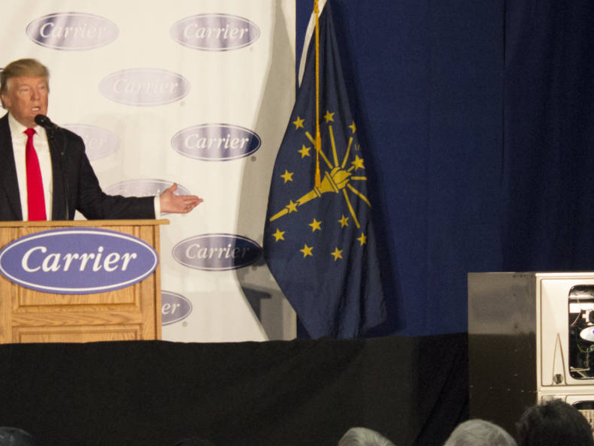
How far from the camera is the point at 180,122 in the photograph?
47.8ft

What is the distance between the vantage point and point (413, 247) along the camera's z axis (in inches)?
593

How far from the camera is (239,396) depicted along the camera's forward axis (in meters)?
10.5

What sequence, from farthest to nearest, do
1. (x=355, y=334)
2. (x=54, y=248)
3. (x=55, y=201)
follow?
1. (x=355, y=334)
2. (x=55, y=201)
3. (x=54, y=248)

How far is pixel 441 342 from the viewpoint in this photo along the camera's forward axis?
11.3 metres

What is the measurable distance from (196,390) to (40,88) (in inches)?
70.5

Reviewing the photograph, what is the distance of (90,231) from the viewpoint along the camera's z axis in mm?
9459

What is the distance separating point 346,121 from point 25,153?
3244 millimetres

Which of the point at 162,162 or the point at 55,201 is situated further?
the point at 162,162

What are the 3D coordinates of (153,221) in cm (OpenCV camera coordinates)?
(-58, -1, 965)

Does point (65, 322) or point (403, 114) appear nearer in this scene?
point (65, 322)

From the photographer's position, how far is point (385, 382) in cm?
1104

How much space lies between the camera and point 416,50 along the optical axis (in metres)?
15.1

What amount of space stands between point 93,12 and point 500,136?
2.77 meters

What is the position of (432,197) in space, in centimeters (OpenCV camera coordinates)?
(85, -16, 1513)

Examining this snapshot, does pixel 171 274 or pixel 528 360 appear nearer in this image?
pixel 528 360

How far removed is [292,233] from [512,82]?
2.18m

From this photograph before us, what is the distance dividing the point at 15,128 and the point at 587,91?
16.4 ft

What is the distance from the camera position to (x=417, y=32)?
49.6ft

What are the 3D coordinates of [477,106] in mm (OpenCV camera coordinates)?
(1142, -734, 15253)

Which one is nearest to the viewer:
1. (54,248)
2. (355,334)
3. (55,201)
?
(54,248)

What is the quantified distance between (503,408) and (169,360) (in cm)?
150

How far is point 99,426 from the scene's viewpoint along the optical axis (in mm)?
10013
